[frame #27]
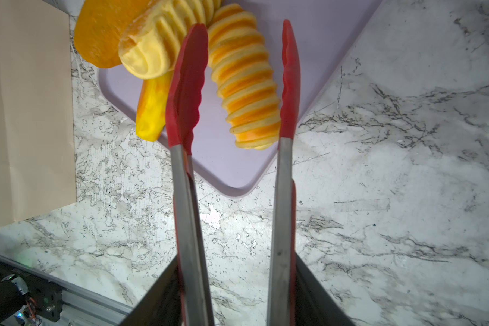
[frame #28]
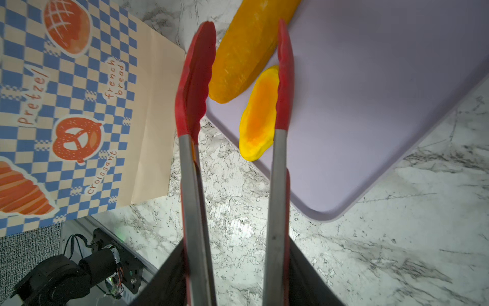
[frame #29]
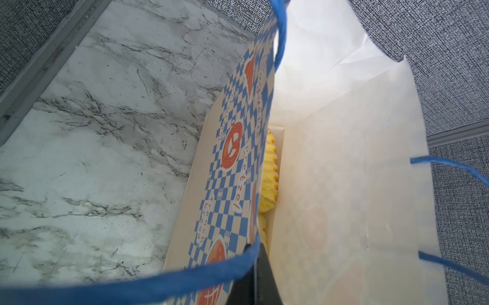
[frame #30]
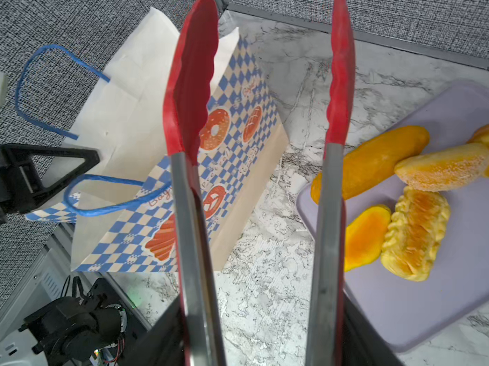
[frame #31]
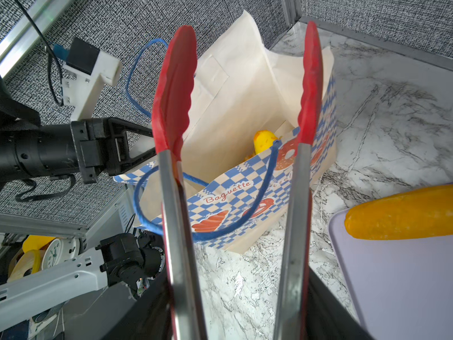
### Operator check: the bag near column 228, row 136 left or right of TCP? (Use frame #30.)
Left.

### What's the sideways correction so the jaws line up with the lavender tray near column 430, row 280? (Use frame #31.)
About 287 mm right.

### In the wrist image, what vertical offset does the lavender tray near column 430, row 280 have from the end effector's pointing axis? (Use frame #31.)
182 mm down in the tool frame.

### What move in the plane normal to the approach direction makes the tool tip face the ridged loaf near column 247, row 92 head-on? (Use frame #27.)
Slide 12 mm right and 59 mm up.

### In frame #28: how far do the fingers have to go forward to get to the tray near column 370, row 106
142 mm in the pointing direction.

